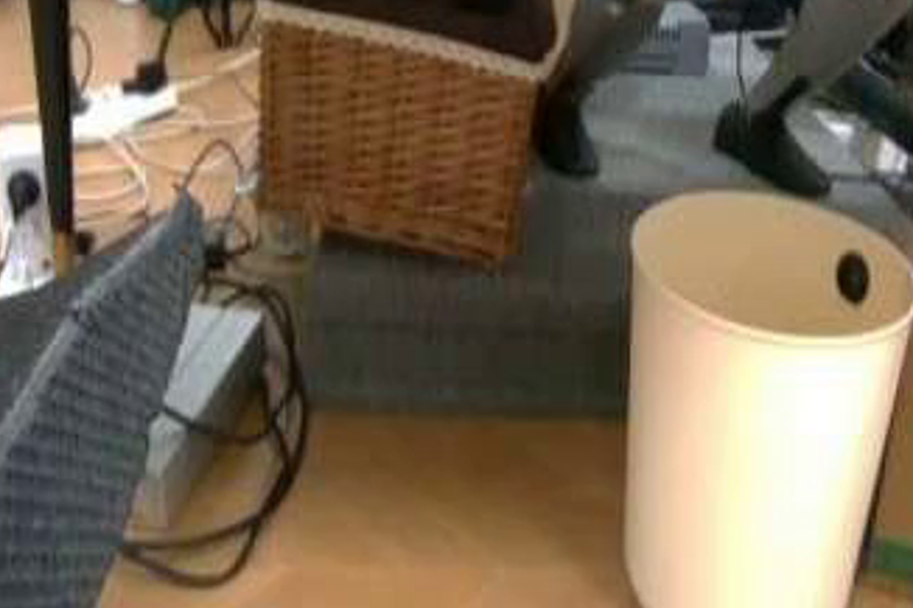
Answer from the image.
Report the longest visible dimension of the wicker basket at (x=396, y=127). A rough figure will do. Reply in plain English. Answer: Around 29 cm, longest side.
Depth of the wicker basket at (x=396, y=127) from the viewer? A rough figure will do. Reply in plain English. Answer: The wicker basket at (x=396, y=127) sits about 100 cm away.
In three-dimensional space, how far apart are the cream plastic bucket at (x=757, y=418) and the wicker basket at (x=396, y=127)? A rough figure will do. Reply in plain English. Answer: Estimated: 49 cm.
